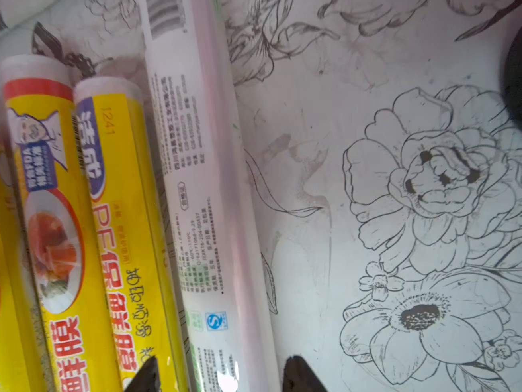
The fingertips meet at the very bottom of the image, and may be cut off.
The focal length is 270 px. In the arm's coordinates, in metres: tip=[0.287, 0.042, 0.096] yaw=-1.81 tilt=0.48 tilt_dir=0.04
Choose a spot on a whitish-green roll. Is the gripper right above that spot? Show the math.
Whitish-green roll: at (203, 194)
Spot straight below the gripper: (237, 325)
Offset right in the image ≈ -0.018 m
Offset up in the image ≈ 0.064 m
Image right, in the arm's axes = (cos(yaw), sin(yaw)) = (cos(-1.81), sin(-1.81)) = (-0.237, -0.972)
Image up, in the arm's axes = (-sin(yaw), cos(yaw)) = (0.972, -0.237)
Move = offset right × image right + offset up × image up = -0.018 × (-0.237, -0.972) + 0.064 × (0.972, -0.237) = (0.066, 0.002) m
Goal = tip + move = (0.287, 0.042) + (0.066, 0.002) = (0.353, 0.044) m
Length of the move = √(0.066² + 0.002²) = 0.066 m
Lined up (within 0.02 m)? 0.066 ≥ 0.02, so no
